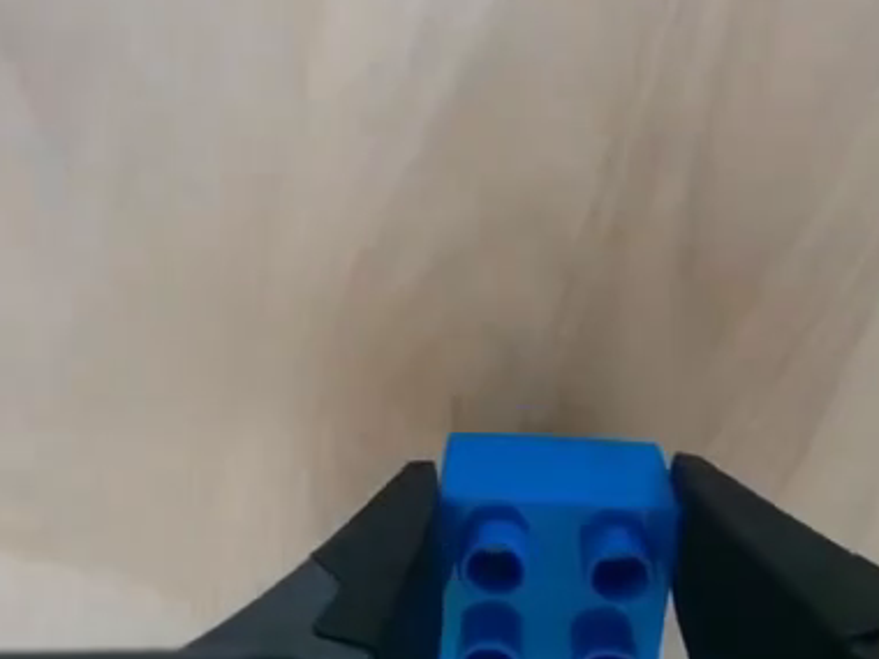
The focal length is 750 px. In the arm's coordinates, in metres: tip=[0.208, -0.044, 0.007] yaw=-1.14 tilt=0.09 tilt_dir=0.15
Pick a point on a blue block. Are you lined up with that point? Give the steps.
Blue block: at (549, 609)
Spot straight below the gripper: (554, 505)
Gap right in the picture ≈ -0.002 m
Gap up in the picture ≈ -0.008 m
Picture right, in the arm's axes = (cos(yaw), sin(yaw)) = (cos(-1.14), sin(-1.14)) = (0.418, -0.909)
Picture up, in the arm's axes = (-sin(yaw), cos(yaw)) = (0.909, 0.418)
Move = gap right · picture right + gap up · picture up = -0.002 · (0.418, -0.909) + (-0.008) · (0.909, 0.418) = (-0.008, -0.002) m
Target = tip + move = (0.208, -0.044) + (-0.008, -0.002) = (0.200, -0.046) m
Length of the move = √((-0.008)² + (-0.002)²) = 0.008 m
Lined up (within 0.02 m)? 0.008 < 0.02, so yes
